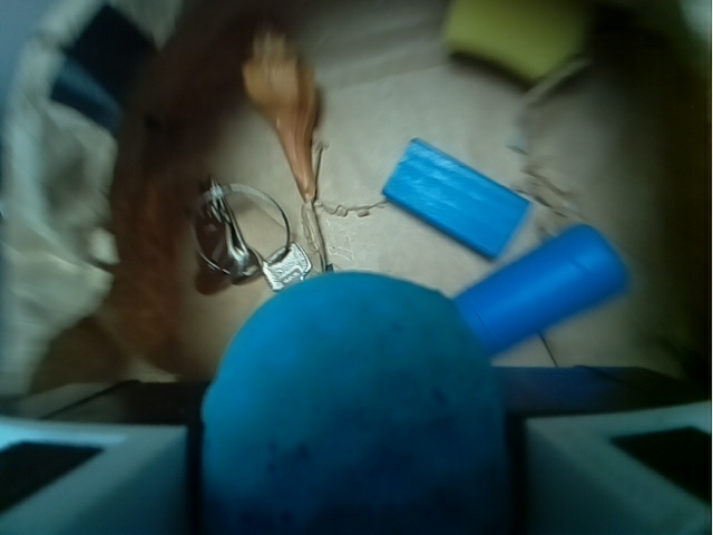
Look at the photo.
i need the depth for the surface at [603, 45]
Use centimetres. 14.4 centimetres
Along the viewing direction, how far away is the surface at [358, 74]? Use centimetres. 18.5 centimetres
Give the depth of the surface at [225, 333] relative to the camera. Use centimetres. 20.9 centimetres
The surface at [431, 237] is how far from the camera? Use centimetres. 18.1 centimetres
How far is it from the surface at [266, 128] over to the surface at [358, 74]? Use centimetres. 5.6 centimetres
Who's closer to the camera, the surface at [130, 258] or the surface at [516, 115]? the surface at [516, 115]
